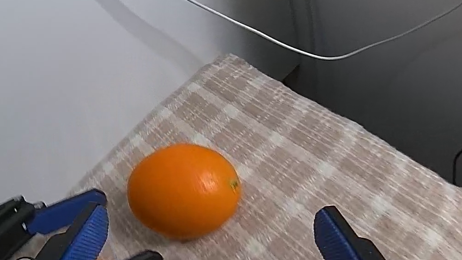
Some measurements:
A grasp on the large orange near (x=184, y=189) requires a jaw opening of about 2.8 in.
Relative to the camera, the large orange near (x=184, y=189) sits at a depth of 6.4 in.
